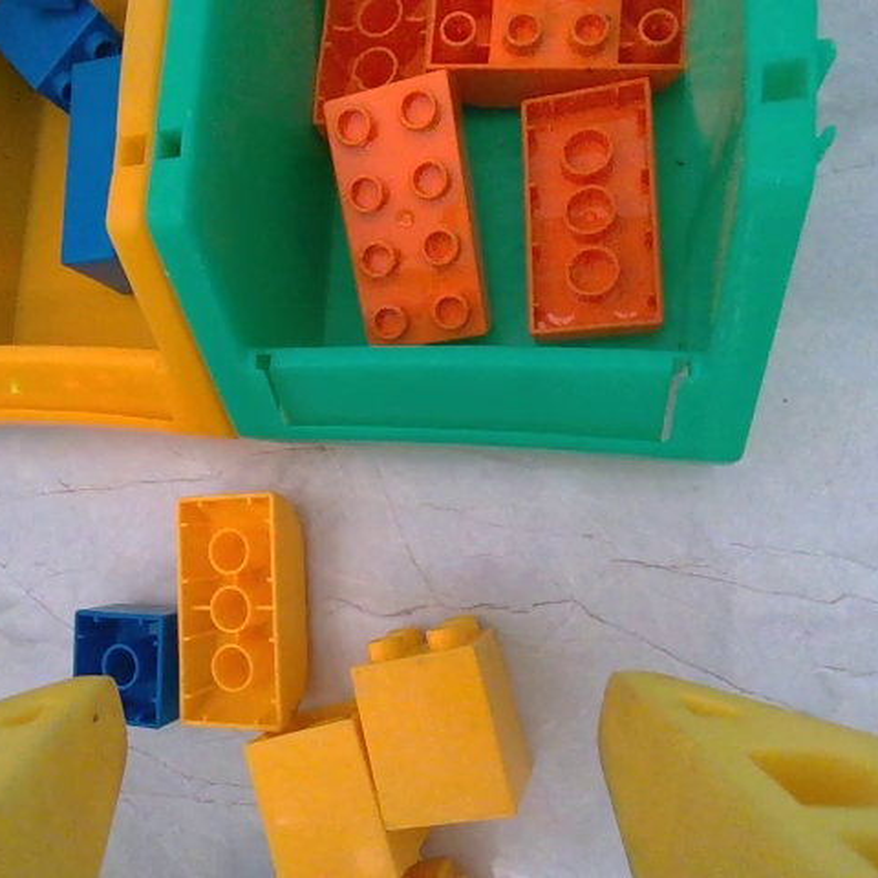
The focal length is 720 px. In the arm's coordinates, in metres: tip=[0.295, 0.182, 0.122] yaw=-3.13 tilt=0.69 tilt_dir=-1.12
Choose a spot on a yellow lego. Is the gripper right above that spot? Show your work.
Yellow lego: pixel (439, 717)
Where the gripper would land: (476, 636)
Error right in the picture ≈ -0.008 m
Error up in the picture ≈ -0.018 m
Picture right, in the arm's axes = (cos(yaw), sin(yaw)) = (cos(-3.13), sin(-3.13)) = (-1.000, -0.012)
Picture up, in the arm's axes = (-sin(yaw), cos(yaw)) = (0.012, -1.000)
Move = error right × picture right + error up × picture up = -0.008 × (-1.000, -0.012) + (-0.018) × (0.012, -1.000) = (0.008, 0.018) m
New position = tip + move = (0.295, 0.182) + (0.008, 0.018) = (0.303, 0.200) m
Distance to move = √(0.008² + 0.018²) = 0.01970 m
Lined up (within 0.02 m)? 0.01970 < 0.02, so yes
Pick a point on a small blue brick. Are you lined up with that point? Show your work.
Small blue brick: pixel (127, 641)
Where the gripper would land: (476, 636)
Error right in the picture ≈ -0.106 m
Error up in the picture ≈ -0.005 m
Picture right, in the arm's axes = (cos(yaw), sin(yaw)) = (cos(-3.13), sin(-3.13)) = (-1.000, -0.012)
Picture up, in the arm's axes = (-sin(yaw), cos(yaw)) = (0.012, -1.000)
Move = error right × picture right + error up × picture up = -0.106 × (-1.000, -0.012) + (-0.005) × (0.012, -1.000) = (0.106, 0.006) m
New position = tip + move = (0.295, 0.182) + (0.106, 0.006) = (0.401, 0.188) m
Distance to move = √(0.106² + 0.006²) = 0.106 m
Lined up (within 0.02 m)? 0.106 ≥ 0.02, so no
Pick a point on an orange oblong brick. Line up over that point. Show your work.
Orange oblong brick: pixel (396, 138)
Where the gripper would land: (476, 636)
Error right in the picture ≈ -0.011 m
Error up in the picture ≈ 0.120 m
Picture right, in the arm's axes = (cos(yaw), sin(yaw)) = (cos(-3.13), sin(-3.13)) = (-1.000, -0.012)
Picture up, in the arm's axes = (-sin(yaw), cos(yaw)) = (0.012, -1.000)
Move = error right × picture right + error up × picture up = -0.011 × (-1.000, -0.012) + 0.120 × (0.012, -1.000) = (0.012, -0.120) m
New position = tip + move = (0.295, 0.182) + (0.012, -0.120) = (0.307, 0.062) m
Distance to move = √(0.012² + (-0.120)²) = 0.121 m
Lined up before moving (within 0.02 m)? 0.121 ≥ 0.02, so no
